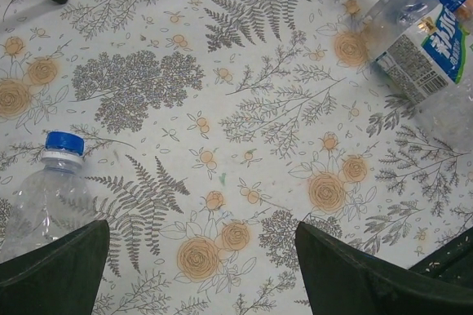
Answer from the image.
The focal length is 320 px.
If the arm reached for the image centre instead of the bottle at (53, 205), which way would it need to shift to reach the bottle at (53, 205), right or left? left
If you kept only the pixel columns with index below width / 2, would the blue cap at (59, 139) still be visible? yes
